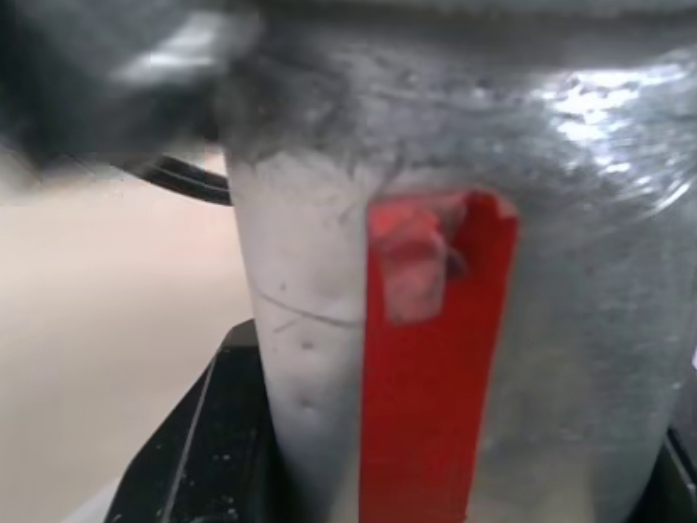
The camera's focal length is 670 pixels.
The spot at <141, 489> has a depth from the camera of 2.4 inches.
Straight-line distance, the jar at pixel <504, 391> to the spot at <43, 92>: 1.8 inches.
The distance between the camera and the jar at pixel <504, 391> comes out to 2.2 inches.
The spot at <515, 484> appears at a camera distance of 2.3 inches.
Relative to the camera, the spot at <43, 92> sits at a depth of 2.2 inches.
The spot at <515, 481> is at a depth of 2.3 inches.
